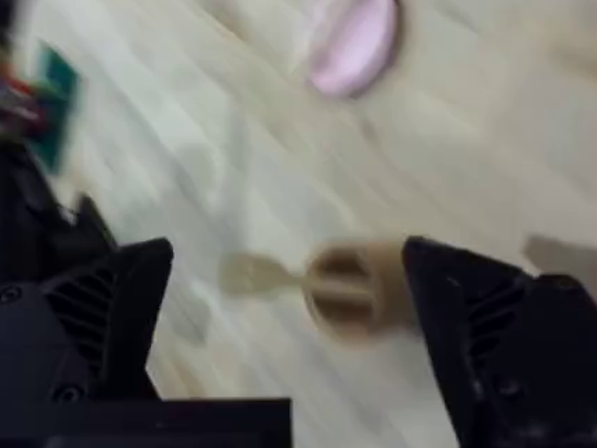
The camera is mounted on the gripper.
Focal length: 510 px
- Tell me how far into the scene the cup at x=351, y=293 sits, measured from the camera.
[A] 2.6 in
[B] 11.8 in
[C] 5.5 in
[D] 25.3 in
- B
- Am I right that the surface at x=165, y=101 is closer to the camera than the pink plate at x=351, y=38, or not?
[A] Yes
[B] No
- B
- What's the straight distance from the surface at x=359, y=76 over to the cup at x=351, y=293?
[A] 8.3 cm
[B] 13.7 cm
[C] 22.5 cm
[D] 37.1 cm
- B
